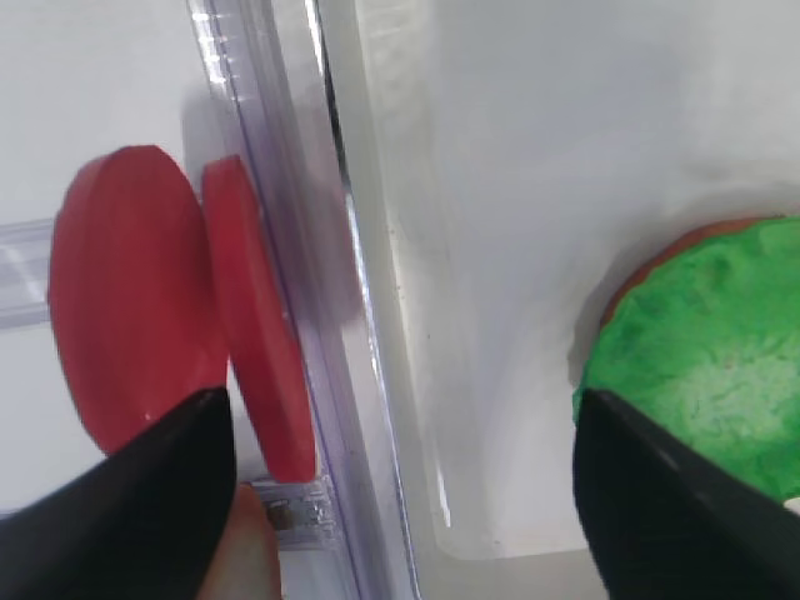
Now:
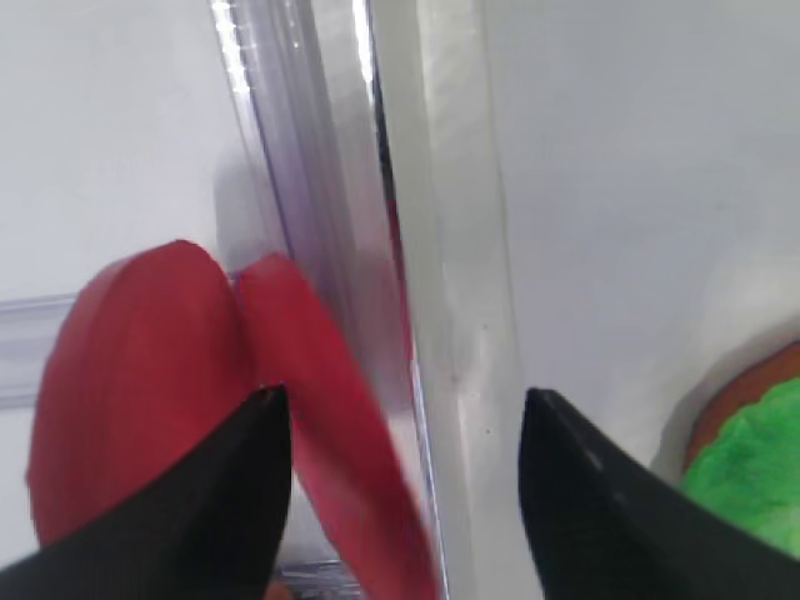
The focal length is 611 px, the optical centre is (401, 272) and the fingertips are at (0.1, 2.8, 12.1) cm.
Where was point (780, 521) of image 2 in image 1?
[672, 392]
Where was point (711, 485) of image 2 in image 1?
[613, 361]
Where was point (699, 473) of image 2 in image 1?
[601, 349]
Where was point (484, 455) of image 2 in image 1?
[427, 358]
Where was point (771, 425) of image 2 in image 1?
[653, 300]
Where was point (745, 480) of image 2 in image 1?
[640, 357]
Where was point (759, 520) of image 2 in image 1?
[654, 392]
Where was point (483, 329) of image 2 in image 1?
[419, 241]
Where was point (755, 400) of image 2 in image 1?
[640, 282]
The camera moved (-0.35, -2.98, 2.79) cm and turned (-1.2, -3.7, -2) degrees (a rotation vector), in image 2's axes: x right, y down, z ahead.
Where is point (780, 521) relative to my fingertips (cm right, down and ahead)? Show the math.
Match in image 1: (672, 392)
Lens distortion: small
Corrected for the turn = (672, 392) rotated by (1.2, 3.7, 2) degrees = (715, 393)
Shift in y = 393 − 521 = -128 px
Pixels from centre = 393 − 272 = 121 px
Depth = (focal length × move down − pixels from centre × move ahead) ÷ shift = (611 × (-2.98) − 121 × 2.79) ÷ (-128) = (-1820.78 − 337.59) ÷ (-128) = -2158.37 ÷ (-128) = 16.9 cm
Right of the camera = (x − centre x) × depth ÷ focal length = (780 − 401) × 16.9 ÷ 611 = 10.5 cm
Down from the camera = (y − centre y) × depth ÷ focal length = (521 − 272) × 16.9 ÷ 611 = 6.9 cm
From the fingertips = (right, down, depth) − fingertips = (10.5, 6.9, 16.9) − (0.1, 2.8, 12.1) = (10.4, 4.1, 4.8) cm
Between the fingers? no
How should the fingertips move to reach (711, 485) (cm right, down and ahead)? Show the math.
Match in image 1: (613, 361)
Lens distortion: small
Corrected for the turn = (613, 361) rotated by (1.2, 3.7, 2) degrees = (654, 358)
Shift in y = 358 − 485 = -127 px
Pixels from centre = 358 − 272 = 86 px
Depth = (focal length × move down − pixels from centre × move ahead) ÷ shift = (611 × (-2.98) − 86 × 2.79) ÷ (-127) = (-1820.78 − 239.94) ÷ (-127) = -2060.72 ÷ (-127) = 16.2 cm
Right of the camera = (x − centre x) × depth ÷ focal length = (711 − 401) × 16.2 ÷ 611 = 8.2 cm
Down from the camera = (y − centre y) × depth ÷ focal length = (485 − 272) × 16.2 ÷ 611 = 5.6 cm
From the fingertips = (right, down, depth) − fingertips = (8.2, 5.6, 16.2) − (0.1, 2.8, 12.1) = (8.1, 2.8, 4.1) cm
Between the fingers? no
